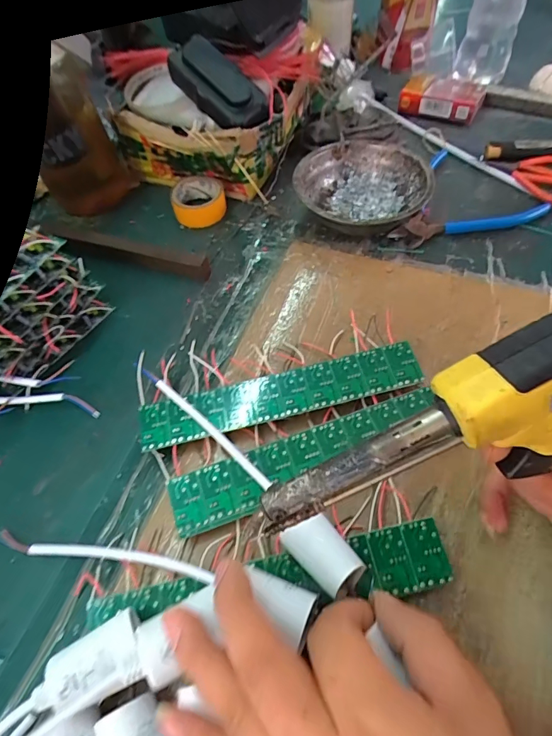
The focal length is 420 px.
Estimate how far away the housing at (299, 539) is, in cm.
26.3
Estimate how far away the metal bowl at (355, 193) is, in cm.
41.1
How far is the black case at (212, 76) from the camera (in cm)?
41.0
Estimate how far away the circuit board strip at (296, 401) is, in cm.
30.7
